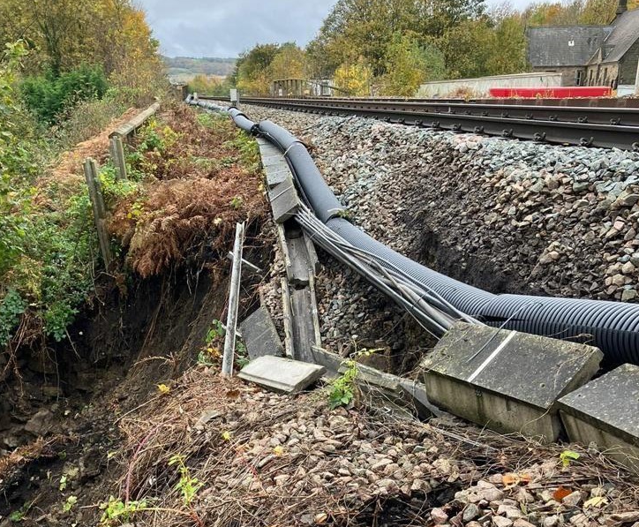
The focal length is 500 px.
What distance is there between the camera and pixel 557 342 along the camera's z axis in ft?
9.25

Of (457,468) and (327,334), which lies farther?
(327,334)

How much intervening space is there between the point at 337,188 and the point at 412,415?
4.87m

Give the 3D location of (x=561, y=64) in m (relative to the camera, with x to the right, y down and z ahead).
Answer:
(21.83, -17.90, 45.18)

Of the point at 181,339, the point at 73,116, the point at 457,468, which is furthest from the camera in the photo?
the point at 73,116

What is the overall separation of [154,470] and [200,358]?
1.61 meters

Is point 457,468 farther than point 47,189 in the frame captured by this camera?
No

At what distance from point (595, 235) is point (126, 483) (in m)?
4.03

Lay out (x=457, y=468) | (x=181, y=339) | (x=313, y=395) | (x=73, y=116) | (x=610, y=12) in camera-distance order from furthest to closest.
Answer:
1. (x=610, y=12)
2. (x=73, y=116)
3. (x=181, y=339)
4. (x=313, y=395)
5. (x=457, y=468)

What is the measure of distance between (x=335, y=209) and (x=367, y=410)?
344 centimetres

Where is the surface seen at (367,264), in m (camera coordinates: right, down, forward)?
(0.48, 0.01, 5.05)

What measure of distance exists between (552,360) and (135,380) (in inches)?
223

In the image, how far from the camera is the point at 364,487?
2.66 meters

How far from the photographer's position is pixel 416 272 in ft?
15.2

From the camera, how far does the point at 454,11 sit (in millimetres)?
40271

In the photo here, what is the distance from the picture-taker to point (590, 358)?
2.66 metres

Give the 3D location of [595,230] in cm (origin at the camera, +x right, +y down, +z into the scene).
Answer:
(223, -26, 406)

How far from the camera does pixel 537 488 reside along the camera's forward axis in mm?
2304

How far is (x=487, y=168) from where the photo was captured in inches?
224

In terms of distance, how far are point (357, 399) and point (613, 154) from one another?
135 inches

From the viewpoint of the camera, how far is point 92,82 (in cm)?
1981

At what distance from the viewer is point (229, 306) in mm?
5025

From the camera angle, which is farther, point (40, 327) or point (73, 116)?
point (73, 116)
